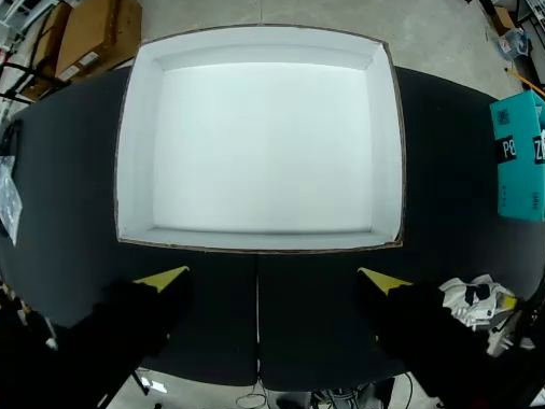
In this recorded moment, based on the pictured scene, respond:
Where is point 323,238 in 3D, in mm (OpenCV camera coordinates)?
(75, 50, 325)

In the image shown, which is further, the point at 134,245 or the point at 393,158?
the point at 134,245

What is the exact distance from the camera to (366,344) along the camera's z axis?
1.233 feet

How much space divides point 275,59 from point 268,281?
0.37 metres

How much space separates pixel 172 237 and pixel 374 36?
1.54 meters

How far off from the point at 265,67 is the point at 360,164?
0.23 metres

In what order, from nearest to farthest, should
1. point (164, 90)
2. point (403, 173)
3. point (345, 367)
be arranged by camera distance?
point (403, 173)
point (164, 90)
point (345, 367)

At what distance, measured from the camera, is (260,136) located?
1.132 ft

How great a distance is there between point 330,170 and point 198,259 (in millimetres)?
261

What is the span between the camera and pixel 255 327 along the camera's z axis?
0.37 m

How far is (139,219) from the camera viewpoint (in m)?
0.31

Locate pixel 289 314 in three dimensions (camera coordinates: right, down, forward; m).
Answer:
(0.030, 0.196, 0.369)

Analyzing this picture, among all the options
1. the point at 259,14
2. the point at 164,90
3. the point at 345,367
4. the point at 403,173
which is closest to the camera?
the point at 403,173

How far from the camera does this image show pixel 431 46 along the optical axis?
102.4 centimetres

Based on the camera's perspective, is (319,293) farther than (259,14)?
No

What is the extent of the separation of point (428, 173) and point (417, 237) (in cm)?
12.1

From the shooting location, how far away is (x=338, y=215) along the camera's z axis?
35.5 cm

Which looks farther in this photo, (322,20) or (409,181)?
(322,20)

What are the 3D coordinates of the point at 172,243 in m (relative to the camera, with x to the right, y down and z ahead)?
(-0.119, 0.048, 0.252)

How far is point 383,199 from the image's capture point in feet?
1.00

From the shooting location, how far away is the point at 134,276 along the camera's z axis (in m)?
0.36

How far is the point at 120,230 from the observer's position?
0.25 metres

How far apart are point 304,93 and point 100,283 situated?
558 mm
